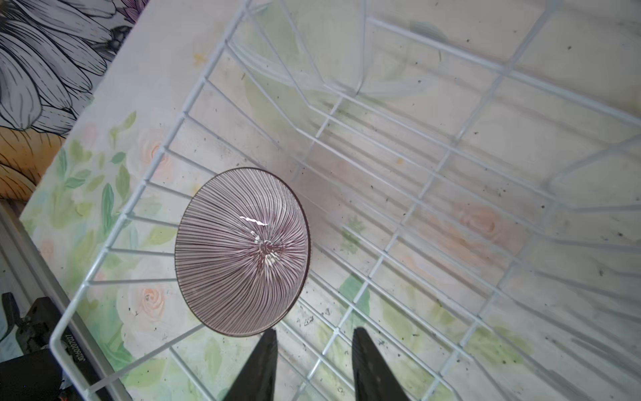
Along the gripper's pointing direction, the dish rack located at <488, 259> lies ahead of the fingertips by nine centimetres.
Taken left-right from the claw, the dish rack located at <488, 259> is located fifteen centimetres to the right.
